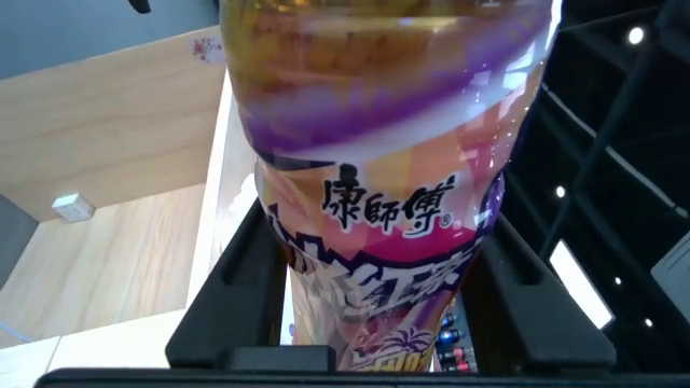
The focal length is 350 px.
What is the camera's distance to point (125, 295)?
3.395 ft

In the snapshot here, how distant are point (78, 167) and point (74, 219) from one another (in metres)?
0.251

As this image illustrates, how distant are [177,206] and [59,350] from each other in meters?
1.022

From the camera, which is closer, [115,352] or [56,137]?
[115,352]

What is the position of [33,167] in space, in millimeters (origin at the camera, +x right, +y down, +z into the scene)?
(-994, -80, 1121)

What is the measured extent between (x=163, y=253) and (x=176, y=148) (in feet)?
1.129

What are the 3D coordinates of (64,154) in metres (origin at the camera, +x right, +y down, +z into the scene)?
(-0.884, -0.121, 1.105)

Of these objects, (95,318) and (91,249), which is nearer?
(95,318)

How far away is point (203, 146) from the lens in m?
1.162

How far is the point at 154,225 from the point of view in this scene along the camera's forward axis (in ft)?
3.978

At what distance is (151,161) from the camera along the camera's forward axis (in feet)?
3.838

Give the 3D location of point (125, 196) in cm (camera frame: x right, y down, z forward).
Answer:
(-78.2, 1.5, 125.9)

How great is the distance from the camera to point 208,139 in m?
1.148

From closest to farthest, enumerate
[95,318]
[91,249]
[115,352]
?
1. [115,352]
2. [95,318]
3. [91,249]

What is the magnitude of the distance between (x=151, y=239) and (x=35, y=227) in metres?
0.506

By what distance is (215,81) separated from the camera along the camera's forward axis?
1019mm

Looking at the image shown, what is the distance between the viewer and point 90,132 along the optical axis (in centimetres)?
106.5

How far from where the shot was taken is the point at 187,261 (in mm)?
1071

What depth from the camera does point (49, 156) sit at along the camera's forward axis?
43.37 inches

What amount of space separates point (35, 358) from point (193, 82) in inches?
34.24

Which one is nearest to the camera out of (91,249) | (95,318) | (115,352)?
(115,352)

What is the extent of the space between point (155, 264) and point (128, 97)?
1.668 ft
